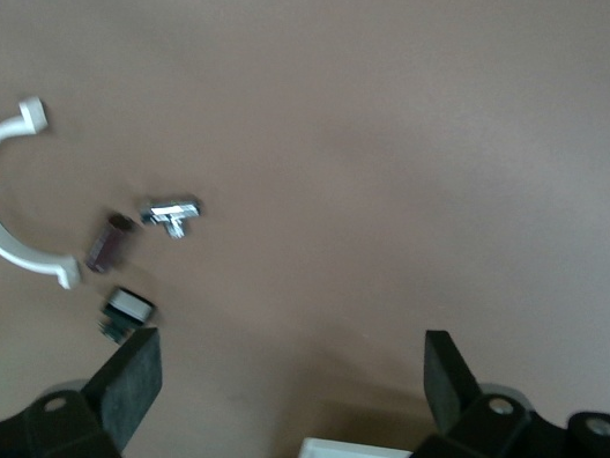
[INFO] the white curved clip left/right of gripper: Left
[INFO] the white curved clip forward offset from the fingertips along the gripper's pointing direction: 27.0 cm
